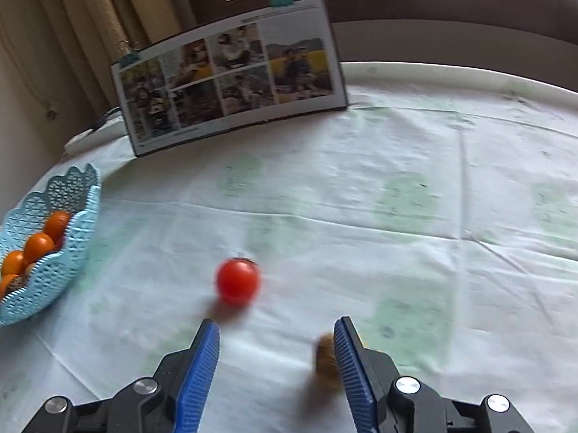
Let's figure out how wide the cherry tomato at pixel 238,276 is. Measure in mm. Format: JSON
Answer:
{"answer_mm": 26}
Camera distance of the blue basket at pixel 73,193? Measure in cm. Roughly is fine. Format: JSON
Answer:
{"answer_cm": 31}
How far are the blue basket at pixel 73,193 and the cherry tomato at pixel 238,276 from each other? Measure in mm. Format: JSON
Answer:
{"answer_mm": 269}
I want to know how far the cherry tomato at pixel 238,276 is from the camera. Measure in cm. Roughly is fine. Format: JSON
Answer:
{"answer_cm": 18}
